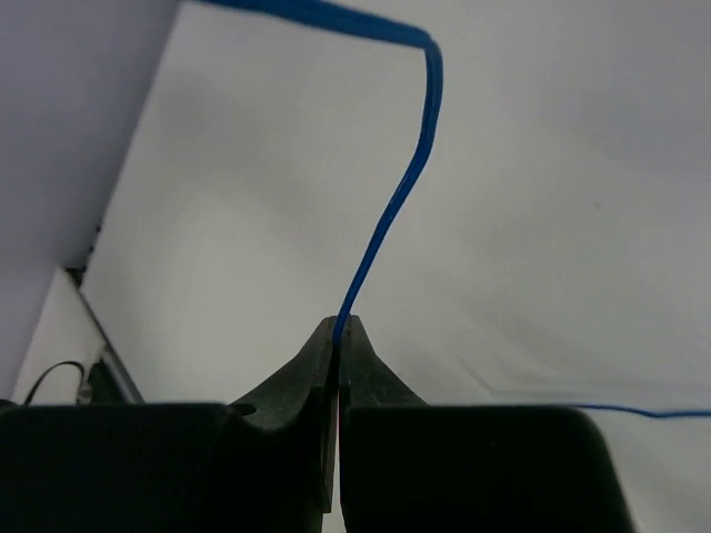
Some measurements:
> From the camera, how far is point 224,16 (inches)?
about 15.9 in
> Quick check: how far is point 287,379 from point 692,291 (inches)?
about 6.5 in
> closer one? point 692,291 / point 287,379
point 287,379
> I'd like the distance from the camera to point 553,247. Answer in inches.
about 7.9 in
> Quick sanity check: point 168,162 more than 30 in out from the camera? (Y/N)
N
